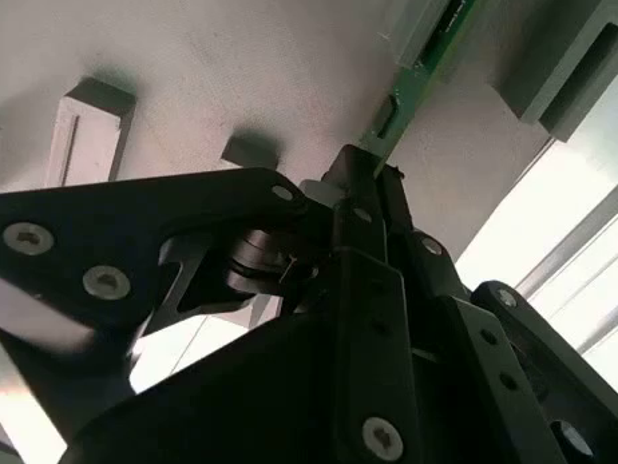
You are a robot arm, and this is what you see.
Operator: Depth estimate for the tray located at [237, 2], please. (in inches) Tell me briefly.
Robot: The tray located at [237, 2] has a depth from the camera of 5.6in.
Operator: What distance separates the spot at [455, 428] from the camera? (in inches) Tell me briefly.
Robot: The depth of the spot at [455, 428] is 3.2in.
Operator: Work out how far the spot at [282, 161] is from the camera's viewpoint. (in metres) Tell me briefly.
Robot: The spot at [282, 161] lies at roughly 0.170m from the camera.
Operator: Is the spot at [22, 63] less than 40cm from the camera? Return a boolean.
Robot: true
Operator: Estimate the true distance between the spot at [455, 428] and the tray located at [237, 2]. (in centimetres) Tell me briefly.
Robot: The distance of the spot at [455, 428] from the tray located at [237, 2] is about 11.9cm.
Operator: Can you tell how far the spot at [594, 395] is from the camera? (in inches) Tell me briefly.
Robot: The camera sees the spot at [594, 395] at a depth of 3.9in.
